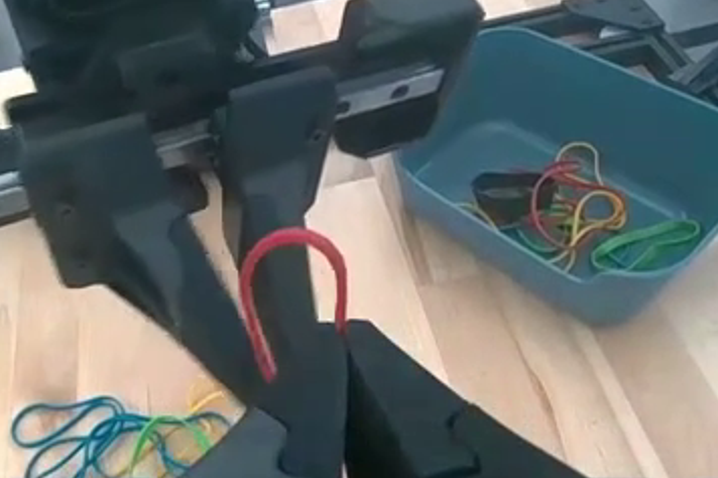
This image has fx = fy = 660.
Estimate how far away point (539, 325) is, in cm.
41.2
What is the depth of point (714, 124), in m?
0.397
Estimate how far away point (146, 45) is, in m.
0.167
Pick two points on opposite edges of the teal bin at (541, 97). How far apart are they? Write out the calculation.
Actual span ≈ 15.5 cm
Edges: (508, 274), (642, 77)
Span in pixels = √((642 - 508)² + (274 - 77)²) = 238 px
